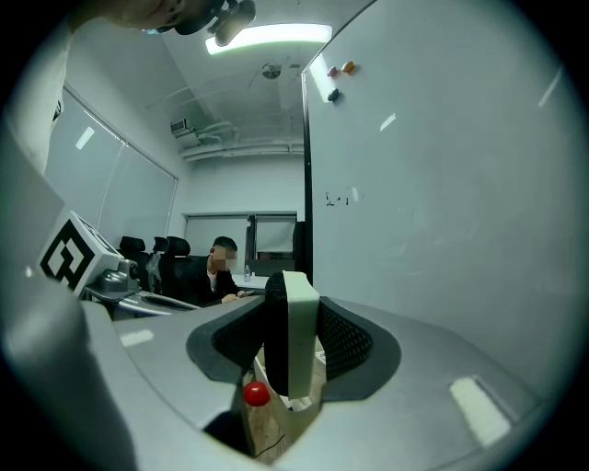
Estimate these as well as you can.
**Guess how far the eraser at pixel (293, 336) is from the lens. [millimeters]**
The eraser at pixel (293, 336) sits about 89 mm away.

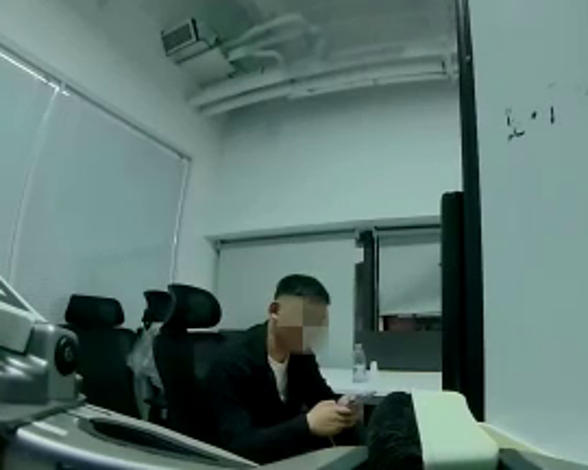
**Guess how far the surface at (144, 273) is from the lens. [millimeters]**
The surface at (144, 273) sits about 2508 mm away.

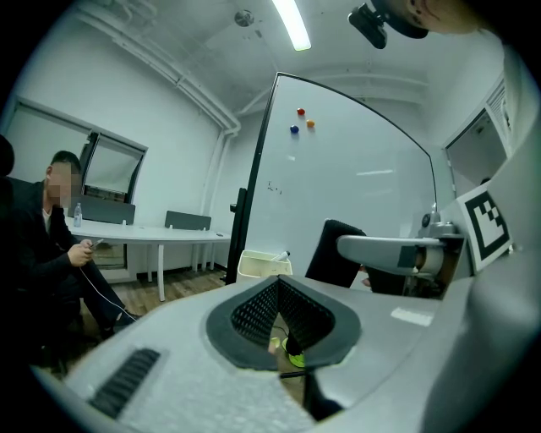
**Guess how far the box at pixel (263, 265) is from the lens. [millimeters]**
The box at pixel (263, 265) sits about 297 mm away.

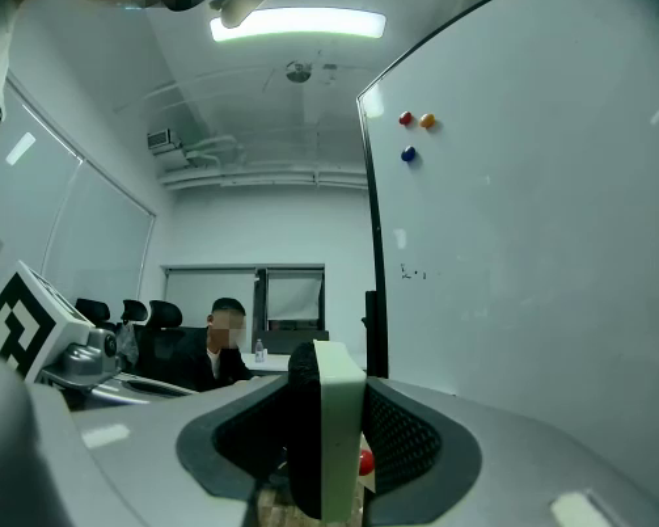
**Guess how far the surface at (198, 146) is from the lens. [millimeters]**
The surface at (198, 146) sits about 2068 mm away.

